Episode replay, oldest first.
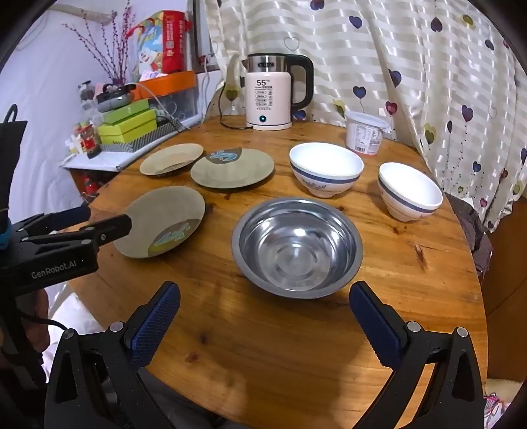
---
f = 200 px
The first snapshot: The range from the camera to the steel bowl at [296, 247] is 23.3 cm.
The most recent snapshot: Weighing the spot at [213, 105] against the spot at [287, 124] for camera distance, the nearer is the spot at [287, 124].
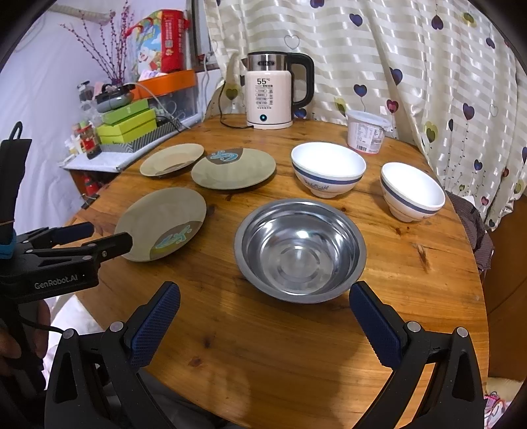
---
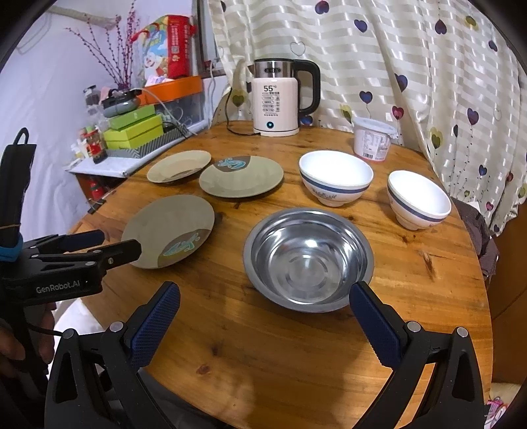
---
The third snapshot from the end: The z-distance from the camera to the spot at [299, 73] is 47.8 cm.
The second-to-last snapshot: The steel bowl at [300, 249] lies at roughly 23.1 cm from the camera.
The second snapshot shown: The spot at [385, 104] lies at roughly 51.6 cm from the camera.
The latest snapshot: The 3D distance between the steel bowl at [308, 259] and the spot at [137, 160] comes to 58.7 cm.
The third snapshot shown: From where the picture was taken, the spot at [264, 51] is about 51.4 cm away.
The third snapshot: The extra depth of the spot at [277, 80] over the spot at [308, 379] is 31.6 cm.
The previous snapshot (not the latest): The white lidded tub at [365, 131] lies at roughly 39.0 cm from the camera.
